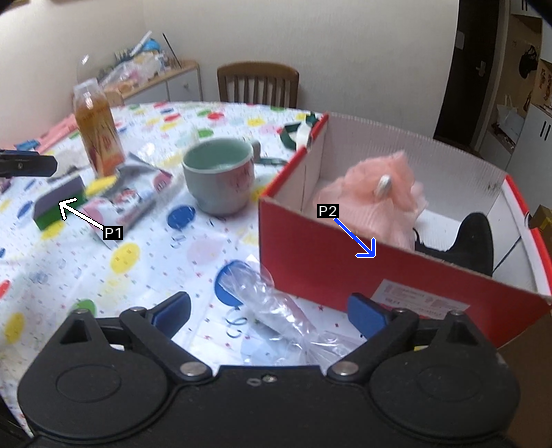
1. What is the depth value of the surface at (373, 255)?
15.0 cm
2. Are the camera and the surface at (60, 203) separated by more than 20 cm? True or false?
true
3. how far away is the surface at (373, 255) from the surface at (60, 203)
42.1 cm
